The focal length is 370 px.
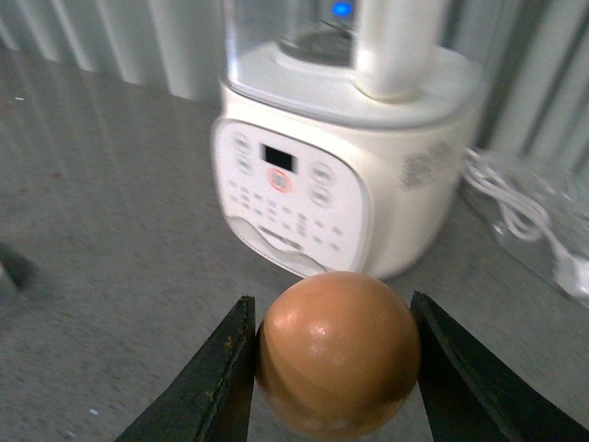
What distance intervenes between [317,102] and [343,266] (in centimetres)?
12.6

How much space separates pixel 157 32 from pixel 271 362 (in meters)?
0.737

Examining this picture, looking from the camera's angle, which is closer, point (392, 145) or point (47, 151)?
point (392, 145)

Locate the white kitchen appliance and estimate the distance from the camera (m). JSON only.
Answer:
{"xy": [340, 184], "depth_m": 0.252}

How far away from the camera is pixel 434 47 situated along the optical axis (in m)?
0.233

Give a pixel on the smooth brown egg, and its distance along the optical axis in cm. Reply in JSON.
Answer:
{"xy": [340, 350], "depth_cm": 7.9}

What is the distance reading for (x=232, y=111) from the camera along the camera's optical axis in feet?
0.917

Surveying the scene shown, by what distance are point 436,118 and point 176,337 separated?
26.7 centimetres

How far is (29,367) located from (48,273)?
0.111 m

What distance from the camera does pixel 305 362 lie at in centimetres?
8.0

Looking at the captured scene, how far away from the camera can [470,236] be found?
41.7 centimetres

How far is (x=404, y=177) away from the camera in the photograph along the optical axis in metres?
0.235

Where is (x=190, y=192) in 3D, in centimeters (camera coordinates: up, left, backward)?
(4.4, 14.0, -48.7)

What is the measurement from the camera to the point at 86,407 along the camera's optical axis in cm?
26.8

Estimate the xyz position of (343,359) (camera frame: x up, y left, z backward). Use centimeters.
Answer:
(-2.9, -1.0, -7.8)

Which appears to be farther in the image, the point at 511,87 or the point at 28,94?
the point at 28,94

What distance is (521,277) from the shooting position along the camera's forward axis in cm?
36.8

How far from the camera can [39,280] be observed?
36.5 centimetres

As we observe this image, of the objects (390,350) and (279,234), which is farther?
(279,234)
